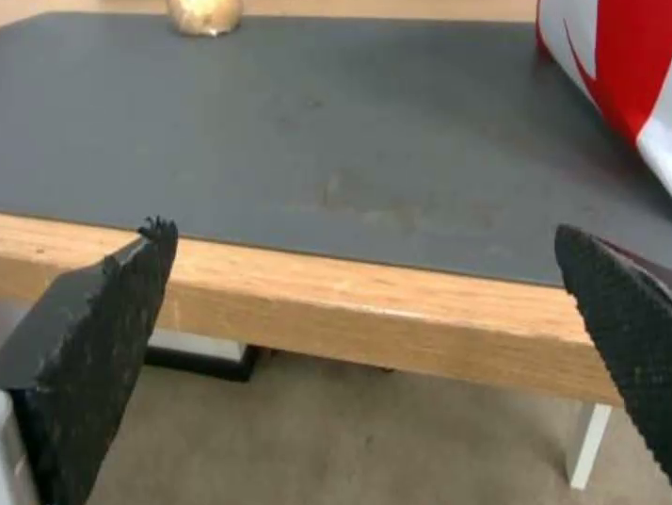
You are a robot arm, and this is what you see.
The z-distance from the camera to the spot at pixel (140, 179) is 280 millimetres.
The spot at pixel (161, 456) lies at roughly 1112 millimetres from the camera.
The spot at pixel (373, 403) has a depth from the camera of 1204 millimetres.
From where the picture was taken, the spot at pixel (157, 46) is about 497 millimetres away.
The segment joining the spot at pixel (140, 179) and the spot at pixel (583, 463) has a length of 1054 millimetres.
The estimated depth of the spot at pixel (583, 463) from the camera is 1009 millimetres.
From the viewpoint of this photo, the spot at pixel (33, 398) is 71 millimetres away.
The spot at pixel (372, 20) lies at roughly 558 millimetres from the camera.
